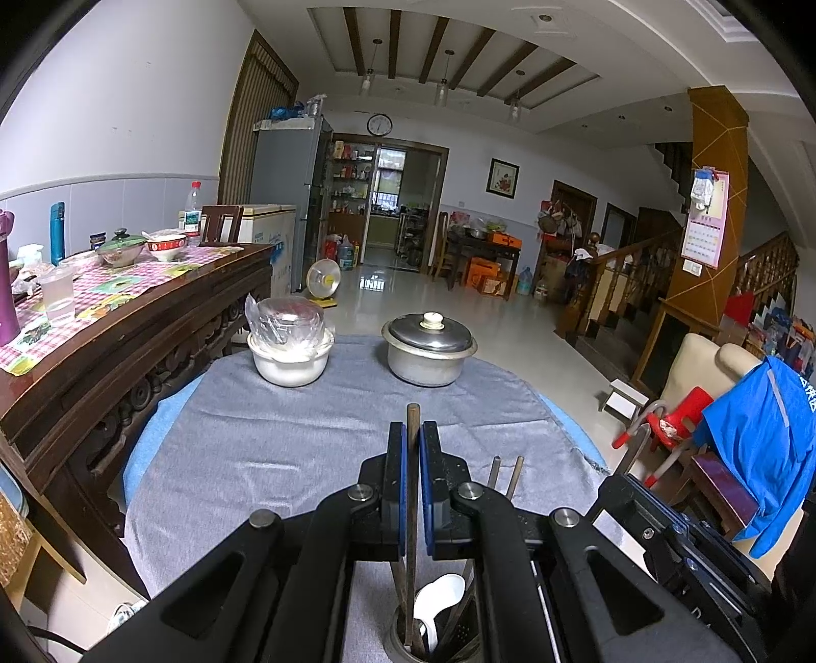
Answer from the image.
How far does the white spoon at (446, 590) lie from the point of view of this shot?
approx. 7.5 inches

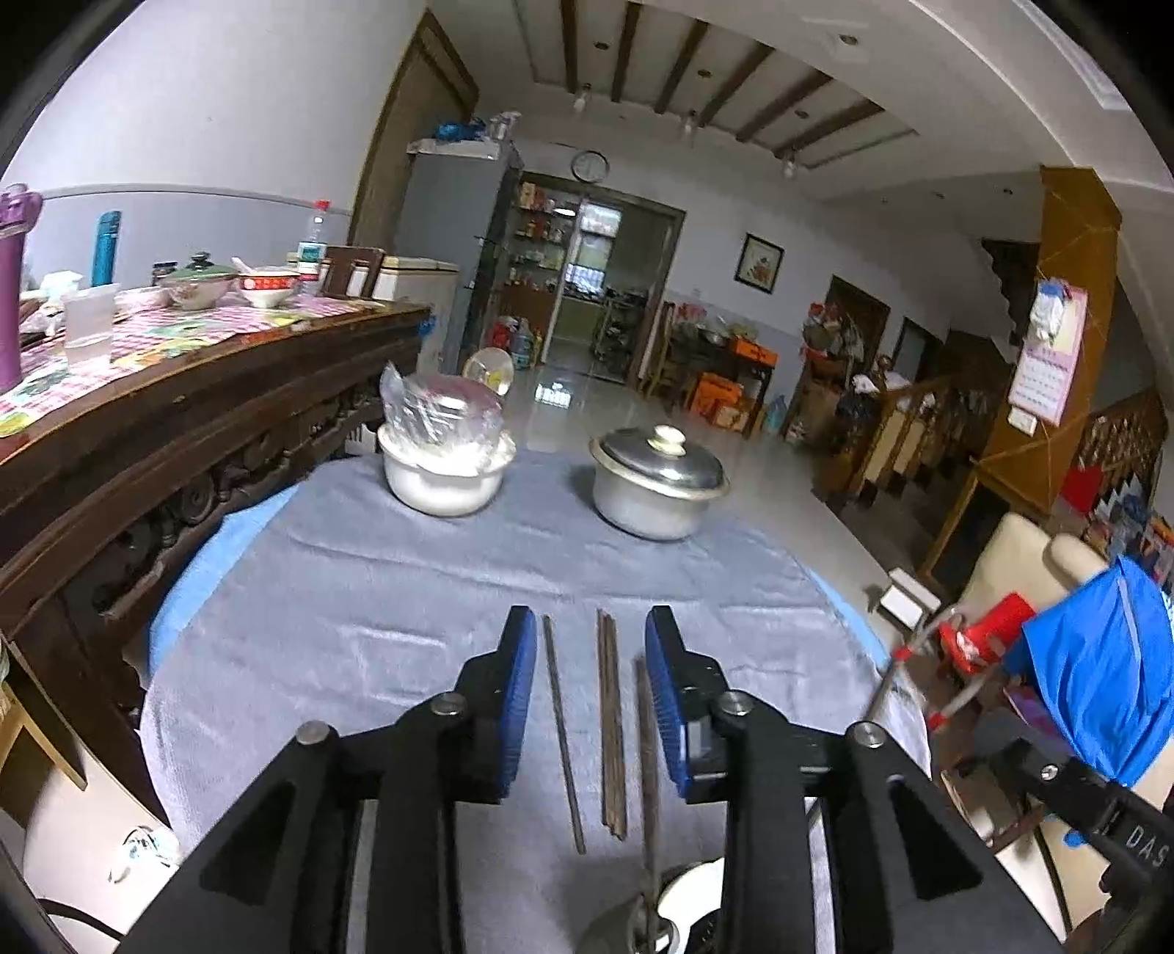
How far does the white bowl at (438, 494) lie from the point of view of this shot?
approx. 20.6 inches

